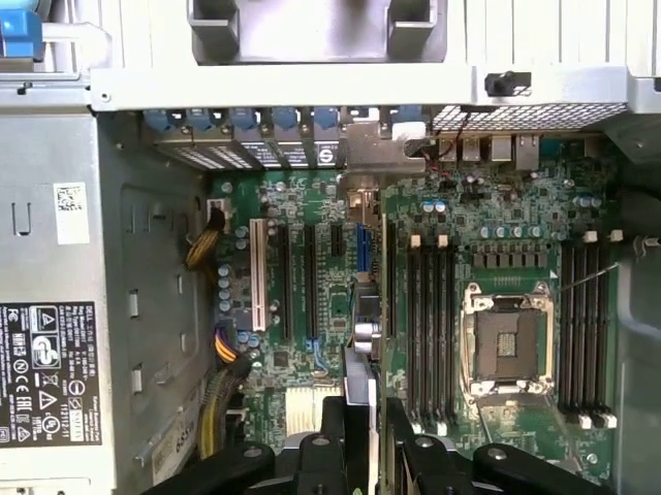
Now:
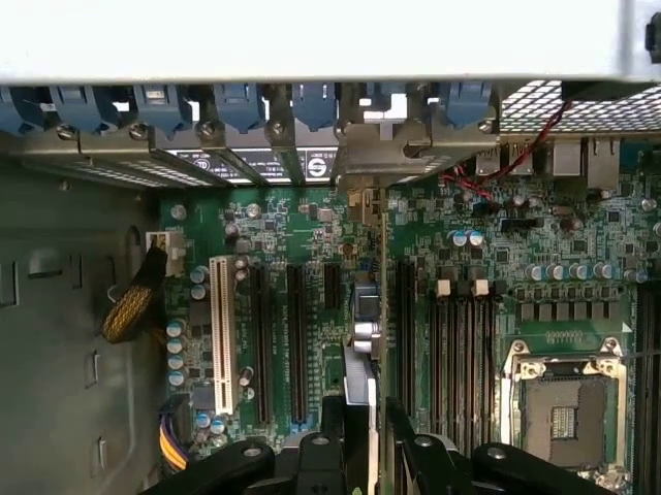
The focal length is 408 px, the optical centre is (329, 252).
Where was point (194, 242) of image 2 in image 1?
[237, 209]
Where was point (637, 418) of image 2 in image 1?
[561, 341]
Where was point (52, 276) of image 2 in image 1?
[161, 219]
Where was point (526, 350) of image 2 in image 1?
[478, 290]
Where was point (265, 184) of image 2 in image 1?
[289, 167]
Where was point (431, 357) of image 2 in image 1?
[408, 293]
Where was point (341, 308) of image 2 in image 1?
[343, 257]
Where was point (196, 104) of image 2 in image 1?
[259, 113]
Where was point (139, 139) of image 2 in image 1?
[226, 134]
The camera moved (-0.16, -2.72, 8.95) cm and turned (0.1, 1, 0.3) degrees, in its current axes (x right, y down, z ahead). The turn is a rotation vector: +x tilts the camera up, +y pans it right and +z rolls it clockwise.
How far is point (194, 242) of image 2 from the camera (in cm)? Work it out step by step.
Match in image 1: (237, 209)
Lens distortion: small
With the camera's turn undone = (237, 209) rotated by (-0.1, -1, -0.3) degrees = (229, 210)
Shift in x = 229 - 194 = 35 px
Pixels from centre = 229 - 329 = -100 px
Depth = (focal length · move right - pixels from centre · move ahead) / shift = (408 · (-0.16) - (-100) · 8.95) / 35 = (-65.28 - (-895)) / 35 = 829.72 / 35 = 23.7 cm
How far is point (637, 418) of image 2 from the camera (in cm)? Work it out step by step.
Match in image 1: (561, 341)
Lens distortion: small
With the camera's turn undone = (561, 341) rotated by (-0.1, -1, -0.3) degrees = (552, 340)
Shift in x = 552 - 637 = -85 px
Pixels from centre = 552 - 329 = 223 px
Depth = (focal length · move right - pixels from centre · move ahead) / shift = (408 · (-0.16) - 223 · 8.95) / (-85) = (-65.28 - 1995.85) / (-85) = -2061.13 / (-85) = 24.2 cm
